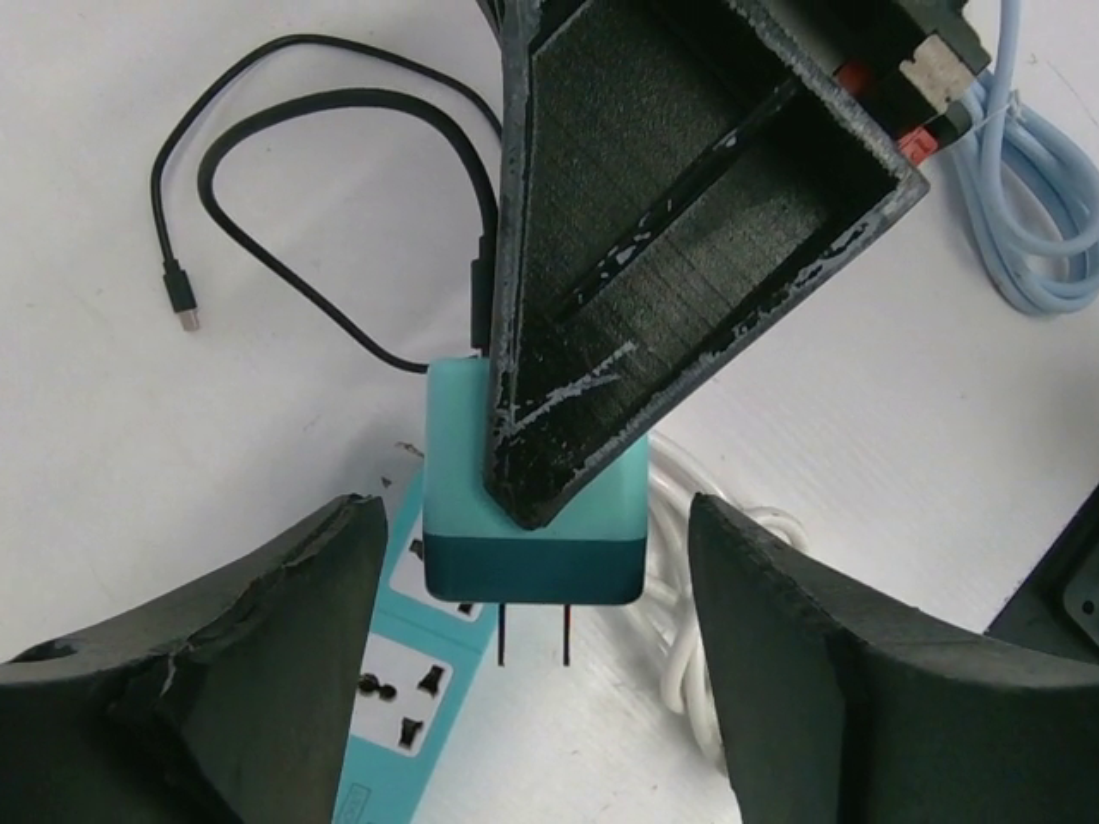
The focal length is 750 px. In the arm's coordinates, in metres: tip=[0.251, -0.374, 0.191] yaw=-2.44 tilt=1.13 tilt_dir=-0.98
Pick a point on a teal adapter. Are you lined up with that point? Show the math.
Teal adapter: pixel (574, 562)
Going straight down, the gripper lands at: (533, 511)
Offset right in the picture ≈ 0.003 m
Offset up in the picture ≈ -0.010 m
Picture right, in the arm's axes = (cos(yaw), sin(yaw)) = (cos(-2.44), sin(-2.44)) = (-0.764, -0.645)
Picture up, in the arm's axes = (-sin(yaw), cos(yaw)) = (0.645, -0.764)
Move = offset right · picture right + offset up · picture up = 0.003 · (-0.764, -0.645) + (-0.010) · (0.645, -0.764) = (-0.009, 0.006) m
New position = tip + move = (0.251, -0.374) + (-0.009, 0.006) = (0.242, -0.368) m
Distance to move = √((-0.009)² + 0.006²) = 0.011 m
Lined up (within 0.02 m)? 0.011 < 0.02, so yes
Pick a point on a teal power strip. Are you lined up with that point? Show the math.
Teal power strip: pixel (431, 634)
Going straight down, the gripper lands at: (533, 511)
Offset right in the picture ≈ -0.010 m
Offset up in the picture ≈ -0.028 m
Picture right, in the arm's axes = (cos(yaw), sin(yaw)) = (cos(-2.44), sin(-2.44)) = (-0.764, -0.645)
Picture up, in the arm's axes = (-sin(yaw), cos(yaw)) = (0.645, -0.764)
Move = offset right · picture right + offset up · picture up = -0.010 · (-0.764, -0.645) + (-0.028) · (0.645, -0.764) = (-0.010, 0.028) m
New position = tip + move = (0.251, -0.374) + (-0.010, 0.028) = (0.241, -0.346) m
Distance to move = √((-0.010)² + 0.028²) = 0.030 m
Lined up (within 0.02 m)? 0.030 ≥ 0.02, so no
